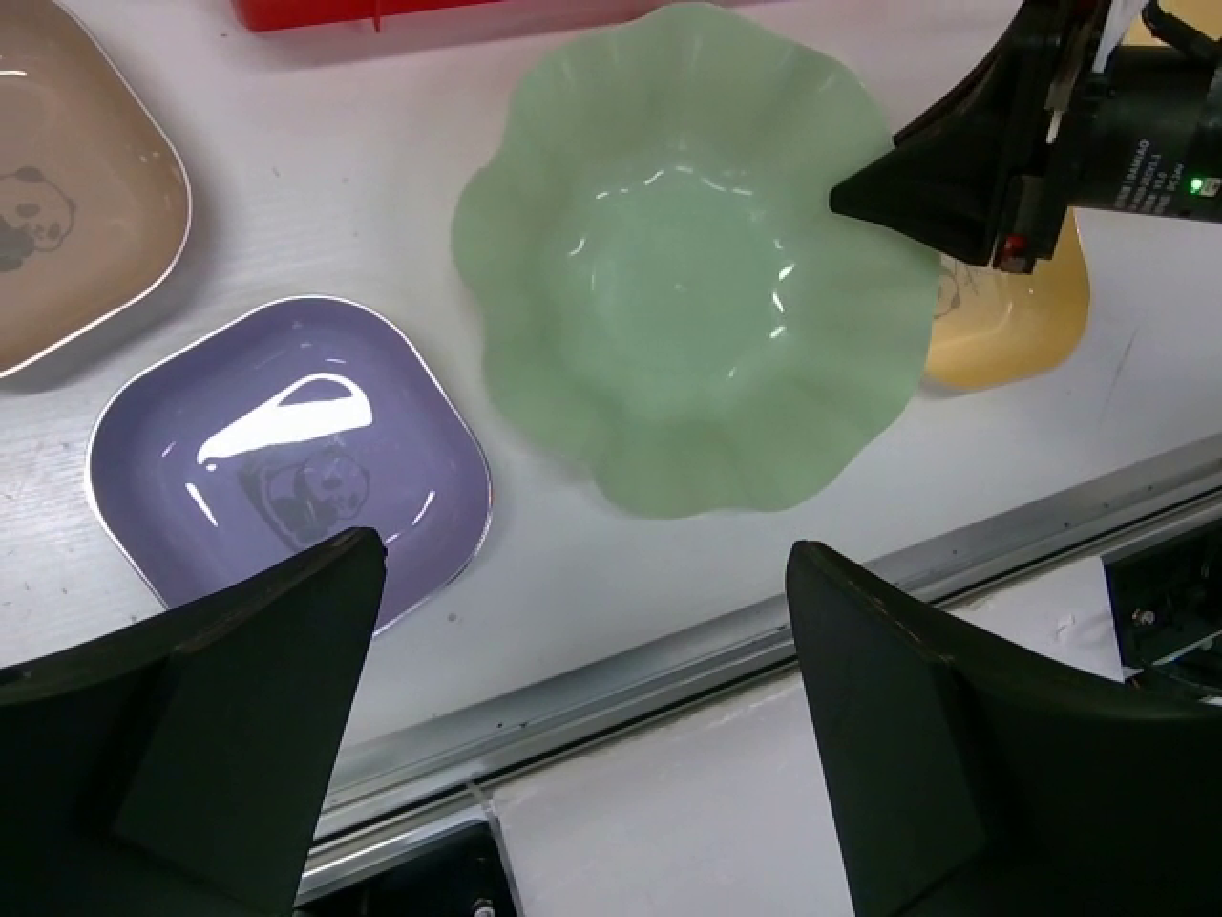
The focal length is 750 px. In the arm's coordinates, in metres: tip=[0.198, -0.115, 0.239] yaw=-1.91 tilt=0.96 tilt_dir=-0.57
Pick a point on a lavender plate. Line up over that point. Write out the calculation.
Lavender plate: at (298, 425)
Where the gripper would land: (462, 519)
Offset right in the picture ≈ -0.074 m
Offset up in the picture ≈ 0.044 m
Picture right, in the arm's axes = (cos(yaw), sin(yaw)) = (cos(-1.91), sin(-1.91)) = (-0.333, -0.943)
Picture up, in the arm's axes = (-sin(yaw), cos(yaw)) = (0.943, -0.333)
Move = offset right × picture right + offset up × picture up = -0.074 × (-0.333, -0.943) + 0.044 × (0.943, -0.333) = (0.066, 0.055) m
New position = tip + move = (0.198, -0.115) + (0.066, 0.055) = (0.264, -0.060) m
Length of the move = √(0.066² + 0.055²) = 0.086 m
Lined up before moving (within 0.02 m)? 0.086 ≥ 0.02, so no
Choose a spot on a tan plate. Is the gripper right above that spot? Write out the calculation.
Tan plate: at (96, 191)
Where the gripper would land: (462, 519)
Offset right in the picture ≈ -0.158 m
Offset up in the picture ≈ 0.141 m
Picture right, in the arm's axes = (cos(yaw), sin(yaw)) = (cos(-1.91), sin(-1.91)) = (-0.333, -0.943)
Picture up, in the arm's axes = (-sin(yaw), cos(yaw)) = (0.943, -0.333)
Move = offset right × picture right + offset up × picture up = -0.158 × (-0.333, -0.943) + 0.141 × (0.943, -0.333) = (0.186, 0.102) m
New position = tip + move = (0.198, -0.115) + (0.186, 0.102) = (0.384, -0.013) m
Length of the move = √(0.186² + 0.102²) = 0.212 m
Lined up (within 0.02 m)? 0.212 ≥ 0.02, so no
